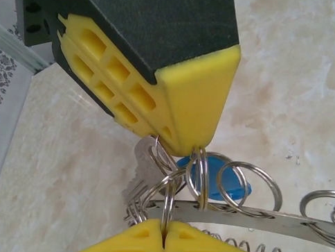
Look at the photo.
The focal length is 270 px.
- Is it more than 4 cm from the camera to the surface at 148,77? Return JSON.
- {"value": true}
- Find which of the surface at 186,135 and the surface at 19,71 lies farther from the camera. Return JSON.
- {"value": "surface at 19,71"}
- Q: distance between the surface at 110,101 and the surface at 148,77 (centimeters)? Return JSON.
- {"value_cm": 3.4}
- Does the surface at 110,101 lie beyond 4.9 cm of the camera? Return JSON.
- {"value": true}
